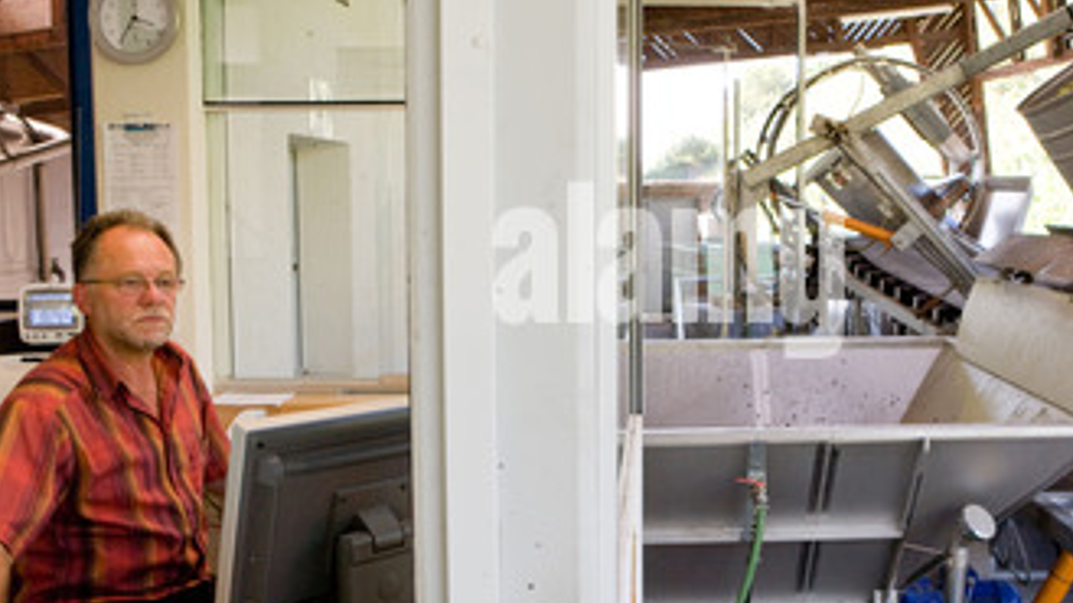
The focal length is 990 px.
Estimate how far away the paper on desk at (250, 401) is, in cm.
387.7
